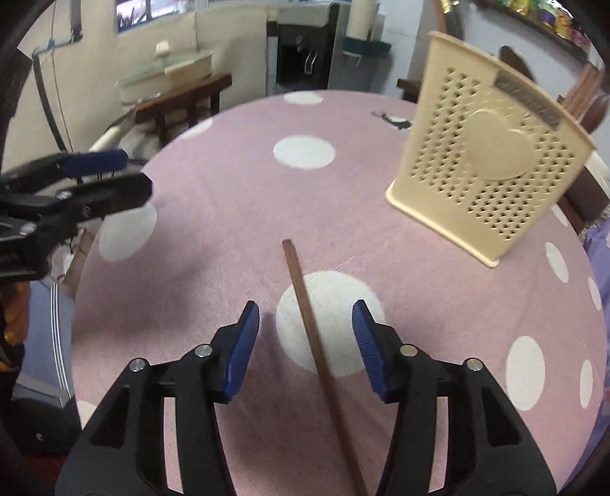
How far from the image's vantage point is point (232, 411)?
10.6 centimetres

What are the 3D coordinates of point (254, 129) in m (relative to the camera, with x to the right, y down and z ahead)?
(-0.069, -0.157, 0.284)

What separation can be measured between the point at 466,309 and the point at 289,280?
0.143 m

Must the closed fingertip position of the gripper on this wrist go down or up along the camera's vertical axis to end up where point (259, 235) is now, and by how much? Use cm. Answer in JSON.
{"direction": "up", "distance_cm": 4.5}

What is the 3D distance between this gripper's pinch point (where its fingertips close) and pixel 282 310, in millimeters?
24

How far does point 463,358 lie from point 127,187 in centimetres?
23.9

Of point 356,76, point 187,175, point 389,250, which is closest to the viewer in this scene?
point 389,250

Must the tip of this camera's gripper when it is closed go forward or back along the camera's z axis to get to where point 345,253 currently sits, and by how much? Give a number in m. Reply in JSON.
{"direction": "forward", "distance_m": 0.046}

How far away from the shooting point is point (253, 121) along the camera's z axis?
298mm

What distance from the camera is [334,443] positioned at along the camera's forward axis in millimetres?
98

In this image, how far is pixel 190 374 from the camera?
0.062 meters

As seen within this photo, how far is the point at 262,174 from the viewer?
225 millimetres

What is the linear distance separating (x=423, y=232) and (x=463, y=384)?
0.512 ft

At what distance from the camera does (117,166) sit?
0.143 meters

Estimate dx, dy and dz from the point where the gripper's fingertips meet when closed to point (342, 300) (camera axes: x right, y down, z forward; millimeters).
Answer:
(23, 0, 24)

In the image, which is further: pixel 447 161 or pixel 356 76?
pixel 356 76

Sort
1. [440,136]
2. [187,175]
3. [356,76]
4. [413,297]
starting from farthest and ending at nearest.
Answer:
[356,76] > [187,175] > [413,297] > [440,136]

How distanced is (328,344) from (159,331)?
0.113 m

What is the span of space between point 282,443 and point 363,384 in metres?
0.060

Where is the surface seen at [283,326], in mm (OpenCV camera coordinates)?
(-14, 50, 140)

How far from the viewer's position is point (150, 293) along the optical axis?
144 millimetres

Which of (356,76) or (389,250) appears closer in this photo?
(389,250)

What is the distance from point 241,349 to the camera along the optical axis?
8.5cm

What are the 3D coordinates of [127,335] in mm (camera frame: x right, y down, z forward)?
(-127, 63, 123)

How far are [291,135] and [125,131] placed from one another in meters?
0.427

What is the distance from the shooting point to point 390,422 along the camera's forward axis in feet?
0.343

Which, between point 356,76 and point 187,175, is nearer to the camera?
point 187,175
